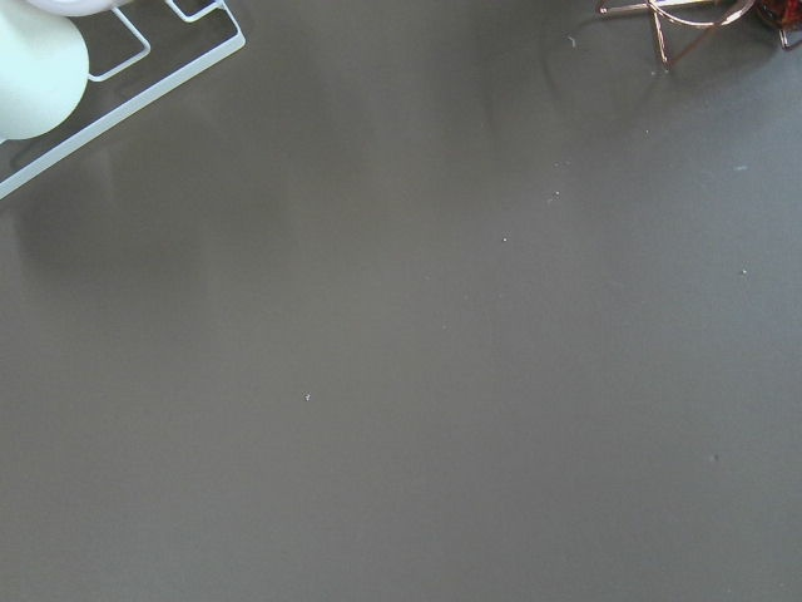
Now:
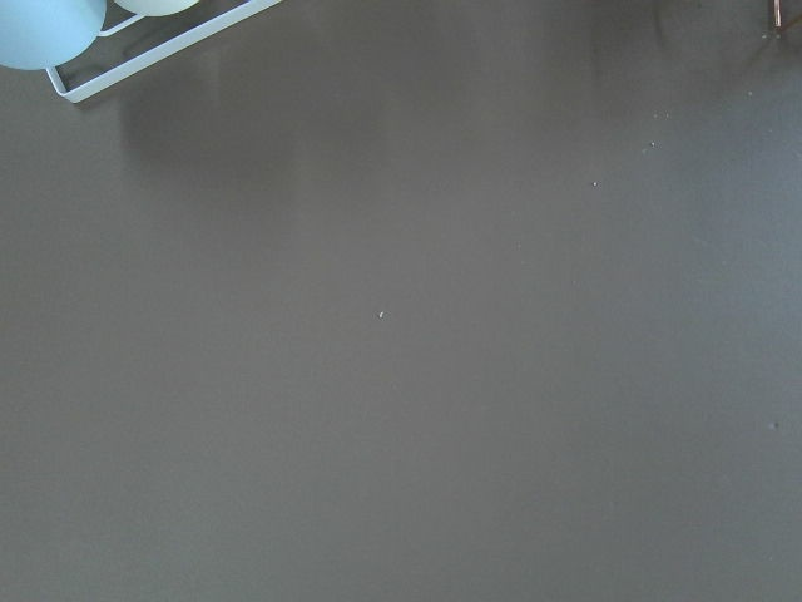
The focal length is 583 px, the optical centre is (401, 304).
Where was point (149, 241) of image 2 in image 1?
[58, 353]
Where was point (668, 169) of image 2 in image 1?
[575, 216]
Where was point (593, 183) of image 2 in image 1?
[503, 239]
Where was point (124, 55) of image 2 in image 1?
[12, 166]
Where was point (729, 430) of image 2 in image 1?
[670, 469]
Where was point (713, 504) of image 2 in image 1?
[664, 545]
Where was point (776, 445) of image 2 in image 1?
[718, 477]
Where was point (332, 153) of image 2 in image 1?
[237, 240]
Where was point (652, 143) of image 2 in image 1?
[556, 192]
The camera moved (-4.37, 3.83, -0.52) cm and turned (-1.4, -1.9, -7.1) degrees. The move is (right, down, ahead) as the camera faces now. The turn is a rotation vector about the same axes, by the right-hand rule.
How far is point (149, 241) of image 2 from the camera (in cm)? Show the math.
Same point in image 1: (58, 353)
Lens distortion: small
Corrected for the turn = (58, 353) rotated by (1.4, 1.9, 7.1) degrees = (81, 297)
Shift in x = 81 − 149 = -68 px
Pixels from centre = 81 − 401 = -320 px
Depth = (focal length × move right − pixels from centre × move ahead) / shift = (583 × (-4.37) − (-320) × (-0.52)) / (-68) = (-2547.71 − 166.4) / (-68) = -2714.11 / (-68) = 39.9 cm
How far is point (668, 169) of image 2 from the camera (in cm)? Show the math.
Same point in image 1: (575, 216)
Lens distortion: small
Corrected for the turn = (575, 216) rotated by (1.4, 1.9, 7.1) degrees = (608, 224)
Shift in x = 608 − 668 = -60 px
Pixels from centre = 608 − 401 = 207 px
Depth = (focal length × move right − pixels from centre × move ahead) / shift = (583 × (-4.37) − 207 × (-0.52)) / (-60) = (-2547.71 − (-107.64)) / (-60) = -2440.07 / (-60) = 40.7 cm
